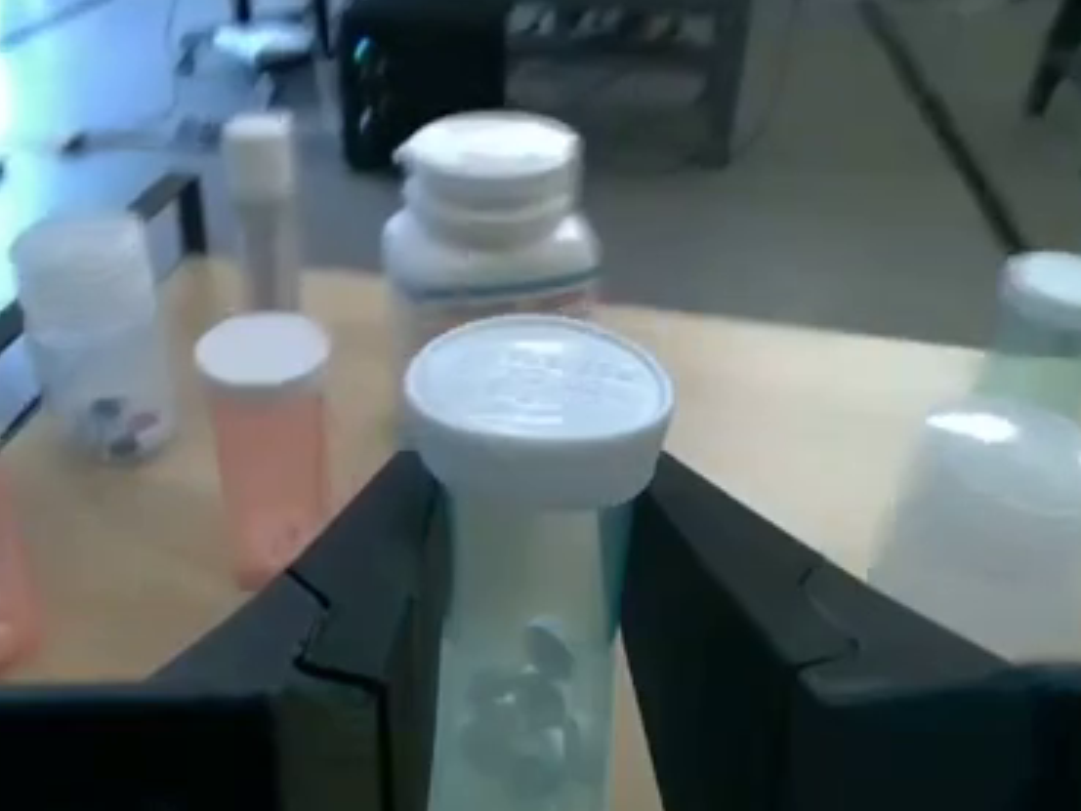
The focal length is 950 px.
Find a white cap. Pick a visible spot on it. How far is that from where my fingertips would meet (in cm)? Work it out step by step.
Where the fingertips would meet: pixel (535, 488), depth ~ 10.9 cm
White cap: pixel (534, 393), depth ~ 9.2 cm
Forward = object depth - fingertip depth = 9.2 - 10.9 = -1.7 cm
Right of the fingertips ~ -0.2 cm
Down from the fingertips ~ -1.2 cm
Total distance = sqrt(forward**2 + right**2 + down**2) = sqrt((-1.7)**2 + (-0.2)**2 + (-1.2)**2) = 2.1 cm
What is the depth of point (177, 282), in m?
0.333
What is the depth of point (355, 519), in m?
0.085
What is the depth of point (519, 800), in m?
0.106
